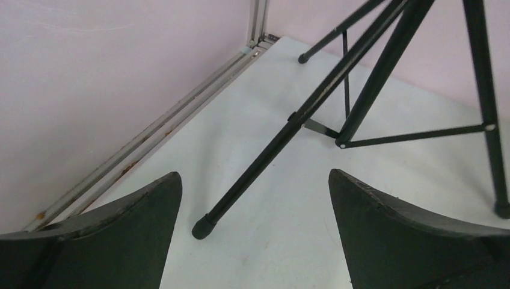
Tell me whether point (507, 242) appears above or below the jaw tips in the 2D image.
below

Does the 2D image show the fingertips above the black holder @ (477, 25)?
no

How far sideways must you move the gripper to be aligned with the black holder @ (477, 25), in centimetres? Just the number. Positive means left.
-18.9

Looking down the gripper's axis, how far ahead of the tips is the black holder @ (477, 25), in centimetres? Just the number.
13.4

